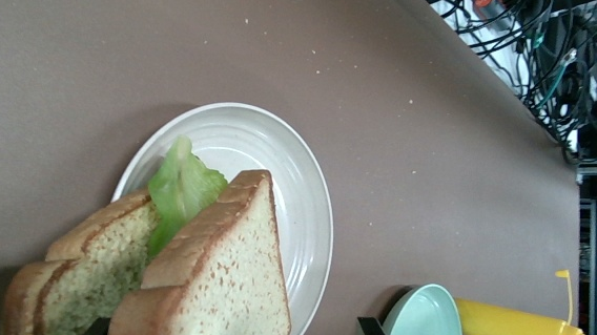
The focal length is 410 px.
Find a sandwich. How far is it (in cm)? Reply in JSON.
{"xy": [196, 309], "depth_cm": 14.6}
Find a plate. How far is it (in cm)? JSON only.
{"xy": [235, 137], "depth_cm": 29.8}
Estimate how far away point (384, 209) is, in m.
0.45
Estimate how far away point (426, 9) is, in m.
0.53
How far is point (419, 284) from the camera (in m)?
0.51
